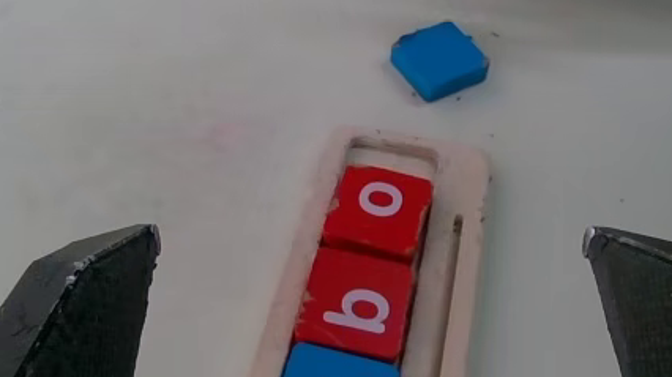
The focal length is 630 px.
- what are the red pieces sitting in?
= A light wooden tray
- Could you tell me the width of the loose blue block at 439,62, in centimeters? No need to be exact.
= 3
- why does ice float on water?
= Ice is less dense than liquid water because its molecules are spaced further apart.
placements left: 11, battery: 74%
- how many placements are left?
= There are 11 placements left.
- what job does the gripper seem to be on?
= Arranging letter blocks in a tray
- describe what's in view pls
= Two gripper fingers frame a pale surface with a wooden tray holding red lettered blocks and a blue block, and another blue block lies outside the tray.
